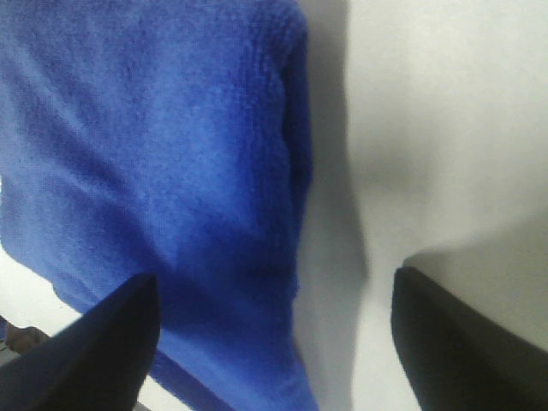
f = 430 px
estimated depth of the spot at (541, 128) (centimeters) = 8.8
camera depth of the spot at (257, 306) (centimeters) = 11.4
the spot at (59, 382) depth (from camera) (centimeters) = 6.8
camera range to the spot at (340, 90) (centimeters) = 10.8
